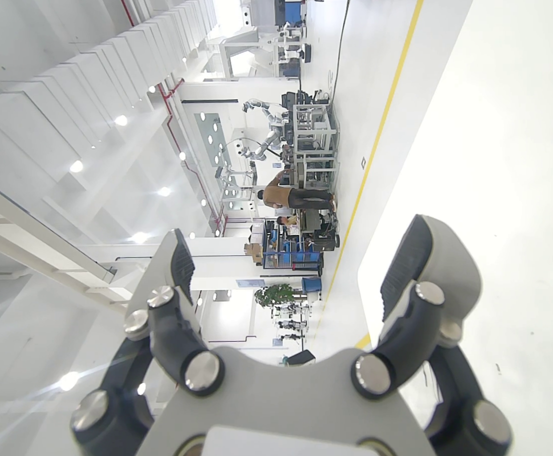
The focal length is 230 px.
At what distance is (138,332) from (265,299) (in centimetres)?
666.8

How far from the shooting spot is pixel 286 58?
5.61 meters

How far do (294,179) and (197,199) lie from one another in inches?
161.91

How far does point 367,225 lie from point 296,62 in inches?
212.61

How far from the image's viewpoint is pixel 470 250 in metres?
0.31

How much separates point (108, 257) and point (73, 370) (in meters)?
2.25

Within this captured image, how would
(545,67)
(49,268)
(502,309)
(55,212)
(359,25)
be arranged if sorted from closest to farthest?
(545,67)
(502,309)
(359,25)
(55,212)
(49,268)

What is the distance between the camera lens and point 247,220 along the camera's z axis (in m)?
7.67

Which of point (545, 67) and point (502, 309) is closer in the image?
point (545, 67)

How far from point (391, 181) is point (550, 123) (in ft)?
6.36

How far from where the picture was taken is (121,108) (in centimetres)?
383.1

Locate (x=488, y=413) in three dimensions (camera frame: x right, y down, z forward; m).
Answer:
(0.057, 0.050, 0.059)

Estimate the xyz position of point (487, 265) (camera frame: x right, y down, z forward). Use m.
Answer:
(0.279, 0.049, 0.281)

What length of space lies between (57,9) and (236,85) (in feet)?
11.56

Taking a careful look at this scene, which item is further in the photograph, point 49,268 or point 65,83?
point 49,268

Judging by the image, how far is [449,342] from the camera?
7.0 centimetres

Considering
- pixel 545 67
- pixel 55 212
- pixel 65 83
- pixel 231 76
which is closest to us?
pixel 545 67

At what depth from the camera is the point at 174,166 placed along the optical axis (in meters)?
6.38

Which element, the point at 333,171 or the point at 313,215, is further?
the point at 313,215

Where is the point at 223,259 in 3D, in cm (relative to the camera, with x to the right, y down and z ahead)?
(-141.9, 84.4, 628.5)

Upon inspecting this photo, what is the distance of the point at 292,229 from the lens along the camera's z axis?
4.79 m

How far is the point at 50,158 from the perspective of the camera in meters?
3.01

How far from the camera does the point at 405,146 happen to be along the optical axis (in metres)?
1.67
